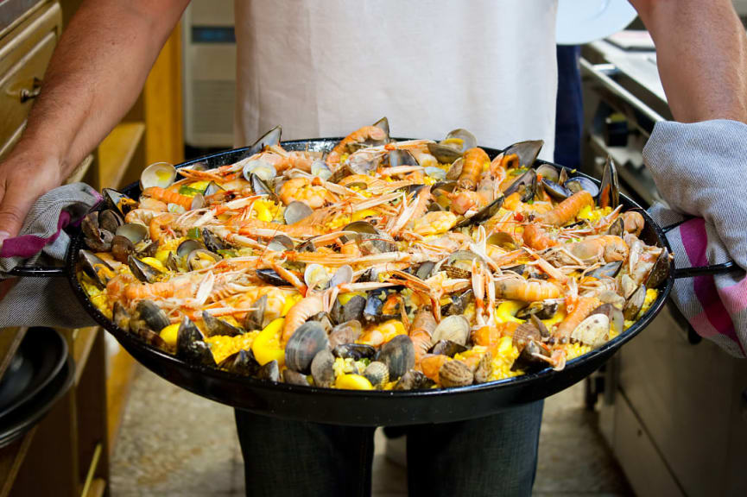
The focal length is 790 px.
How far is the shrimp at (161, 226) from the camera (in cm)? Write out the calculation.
Endpoints: (163, 213), (155, 241)
True size ≈ 3.9 cm
Apparent size = √((163 − 155)² + (241 − 213)²) = 29 px
Distance = focal length × true size / apparent size = 790 × 3.9 / 29 = 106.2 cm
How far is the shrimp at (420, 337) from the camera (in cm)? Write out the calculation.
Endpoints: (427, 309), (415, 365)
True size ≈ 6.0 cm
Apparent size = √((427 − 415)² + (365 − 309)²) = 57 px
Distance = focal length × true size / apparent size = 790 × 6.0 / 57 = 83.2 cm
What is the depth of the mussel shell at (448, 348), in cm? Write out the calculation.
Endpoints: (434, 345), (466, 350)
True size ≈ 3.3 cm
Apparent size = √((466 − 434)² + (350 − 345)²) = 32 px
Distance = focal length × true size / apparent size = 790 × 3.3 / 32 = 81.5 cm
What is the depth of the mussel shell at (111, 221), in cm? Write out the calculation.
Endpoints: (97, 221), (122, 221)
True size ≈ 3.2 cm
Apparent size = 122 − 97 = 25 px
Distance = focal length × true size / apparent size = 790 × 3.2 / 25 = 101.1 cm
